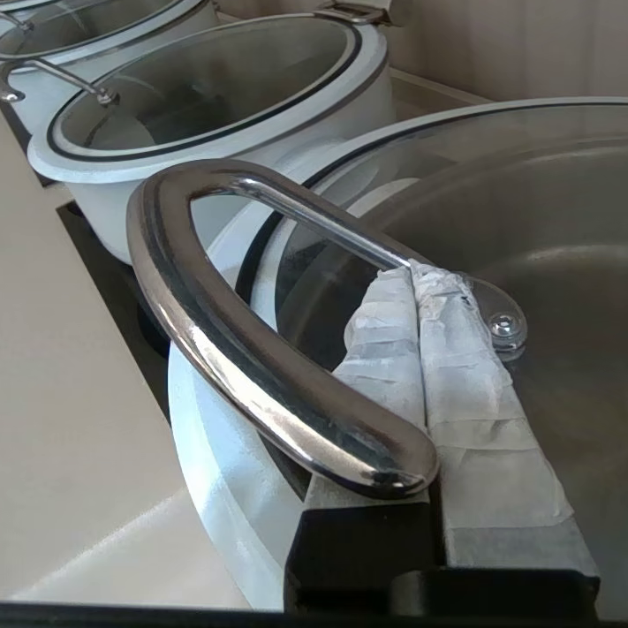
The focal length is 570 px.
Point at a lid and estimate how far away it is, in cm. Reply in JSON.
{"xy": [226, 77], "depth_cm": 57.3}
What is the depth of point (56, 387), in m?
0.437
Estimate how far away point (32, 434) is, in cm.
40.6
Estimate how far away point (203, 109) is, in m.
0.568
